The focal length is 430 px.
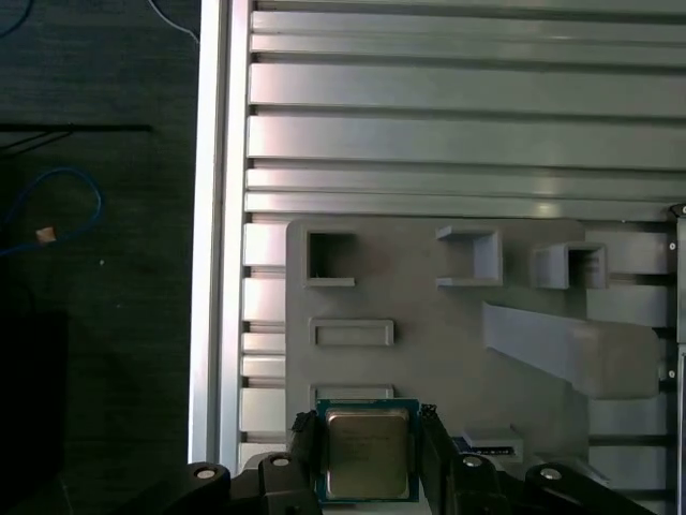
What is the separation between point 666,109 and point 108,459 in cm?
137.1

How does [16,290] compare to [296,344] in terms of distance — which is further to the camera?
[16,290]

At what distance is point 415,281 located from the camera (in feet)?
0.998

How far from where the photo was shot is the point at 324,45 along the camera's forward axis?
31.6 cm

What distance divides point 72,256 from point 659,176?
1.308 metres

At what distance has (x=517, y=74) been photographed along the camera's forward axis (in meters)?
0.318

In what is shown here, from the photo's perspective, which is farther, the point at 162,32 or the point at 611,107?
the point at 162,32

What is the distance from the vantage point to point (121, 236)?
3.842 ft

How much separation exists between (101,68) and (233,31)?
3.706 feet

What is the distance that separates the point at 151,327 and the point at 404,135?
105.5 centimetres

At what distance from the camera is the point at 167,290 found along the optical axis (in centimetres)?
116.3

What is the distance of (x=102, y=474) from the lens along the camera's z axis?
1.139 m

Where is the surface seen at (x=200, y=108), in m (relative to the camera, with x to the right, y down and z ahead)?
(-0.106, -0.114, 0.313)

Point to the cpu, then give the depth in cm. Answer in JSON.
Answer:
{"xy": [368, 454], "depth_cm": 14.5}

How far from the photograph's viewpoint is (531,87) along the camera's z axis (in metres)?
0.317

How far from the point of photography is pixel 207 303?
1.010 feet

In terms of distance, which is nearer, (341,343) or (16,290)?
(341,343)

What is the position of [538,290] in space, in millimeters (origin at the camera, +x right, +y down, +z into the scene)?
(142, 20, 306)
